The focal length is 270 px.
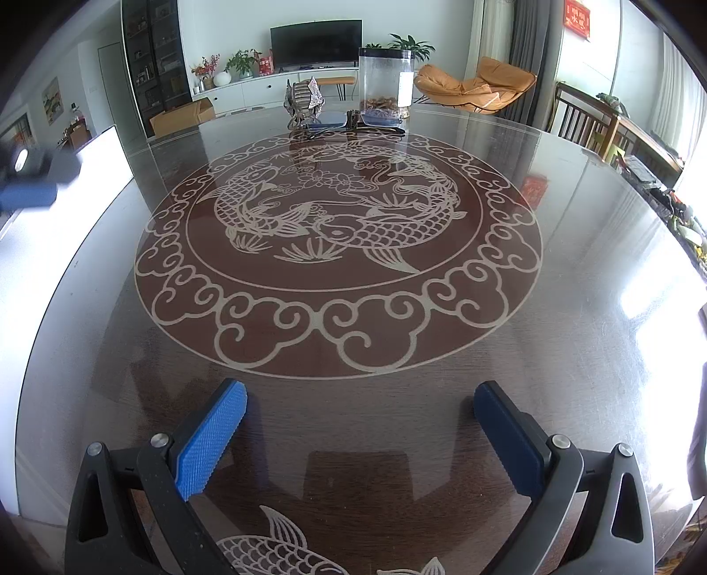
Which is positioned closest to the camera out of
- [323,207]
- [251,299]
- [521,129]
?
[251,299]

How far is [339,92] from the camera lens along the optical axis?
198.7 cm

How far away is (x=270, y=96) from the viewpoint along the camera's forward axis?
2020 millimetres

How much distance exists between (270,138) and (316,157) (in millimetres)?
113

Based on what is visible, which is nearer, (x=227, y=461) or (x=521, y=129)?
(x=227, y=461)

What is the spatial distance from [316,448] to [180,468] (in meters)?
0.059

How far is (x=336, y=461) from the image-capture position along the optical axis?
0.321 feet

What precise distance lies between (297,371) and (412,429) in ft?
0.188

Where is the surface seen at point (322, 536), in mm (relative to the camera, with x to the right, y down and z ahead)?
(-14, 92, 78)

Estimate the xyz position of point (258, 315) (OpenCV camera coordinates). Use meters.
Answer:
(-0.053, 0.006, 0.139)

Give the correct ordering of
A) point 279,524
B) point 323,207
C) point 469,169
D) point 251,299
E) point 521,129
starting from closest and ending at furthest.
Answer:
point 279,524 → point 251,299 → point 323,207 → point 469,169 → point 521,129

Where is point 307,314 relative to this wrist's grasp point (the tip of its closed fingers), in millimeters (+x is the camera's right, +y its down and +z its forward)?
(-27, -31, 10)

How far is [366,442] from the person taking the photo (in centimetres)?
10.2

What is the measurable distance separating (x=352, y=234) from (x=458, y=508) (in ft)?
0.544

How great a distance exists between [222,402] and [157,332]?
8.4 cm

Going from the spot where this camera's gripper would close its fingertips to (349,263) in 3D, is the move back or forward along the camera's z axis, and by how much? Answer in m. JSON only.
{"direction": "forward", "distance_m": 0.031}

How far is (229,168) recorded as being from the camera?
0.251m

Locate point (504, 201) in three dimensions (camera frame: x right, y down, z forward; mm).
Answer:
(133, -93, 209)

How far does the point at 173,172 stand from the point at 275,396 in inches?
13.14

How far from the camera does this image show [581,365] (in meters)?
0.117

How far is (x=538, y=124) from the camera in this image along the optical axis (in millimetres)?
1586

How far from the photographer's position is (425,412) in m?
0.110

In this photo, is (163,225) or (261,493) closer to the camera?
(261,493)

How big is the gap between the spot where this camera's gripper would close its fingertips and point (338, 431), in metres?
0.030

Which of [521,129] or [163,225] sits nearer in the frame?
[163,225]

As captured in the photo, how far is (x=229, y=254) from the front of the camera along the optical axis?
0.167 metres

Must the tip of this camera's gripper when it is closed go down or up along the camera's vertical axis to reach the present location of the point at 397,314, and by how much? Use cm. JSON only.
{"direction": "up", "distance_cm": 3.1}
